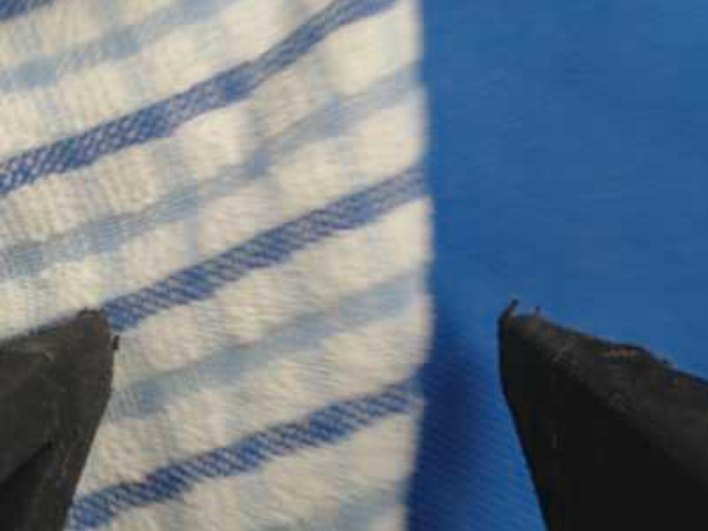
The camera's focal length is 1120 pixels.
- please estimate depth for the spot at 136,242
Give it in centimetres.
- It's about 17.6 centimetres away.
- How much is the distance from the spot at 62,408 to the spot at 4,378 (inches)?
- Around 0.6 inches, point to point.
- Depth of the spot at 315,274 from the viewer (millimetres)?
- 174 millimetres or so.
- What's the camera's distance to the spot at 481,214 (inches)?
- Roughly 7.5 inches.
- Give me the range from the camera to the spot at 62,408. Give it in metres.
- Approximately 0.139 metres.
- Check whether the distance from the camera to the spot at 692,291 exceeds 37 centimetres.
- no
